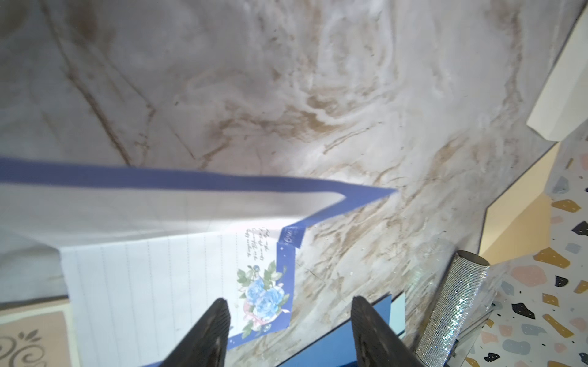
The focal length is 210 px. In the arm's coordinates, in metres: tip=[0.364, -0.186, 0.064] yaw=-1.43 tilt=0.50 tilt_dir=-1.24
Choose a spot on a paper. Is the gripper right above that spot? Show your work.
Paper: pixel (166, 241)
Going straight down, the gripper lands at: (254, 246)
Gap right in the image ≈ -0.048 m
Gap up in the image ≈ 0.019 m
Image right, in the arm's axes = (cos(yaw), sin(yaw)) = (cos(-1.43), sin(-1.43)) = (0.140, -0.990)
Image up, in the arm's axes = (-sin(yaw), cos(yaw)) = (0.990, 0.140)
Move = gap right · image right + gap up · image up = -0.048 · (0.140, -0.990) + 0.019 · (0.990, 0.140) = (0.012, 0.050) m
Goal = tip + move = (0.364, -0.186) + (0.012, 0.050) = (0.376, -0.136) m
Distance to move = √(0.012² + 0.050²) = 0.051 m
Lined up (within 0.02 m)? 0.051 ≥ 0.02, so no
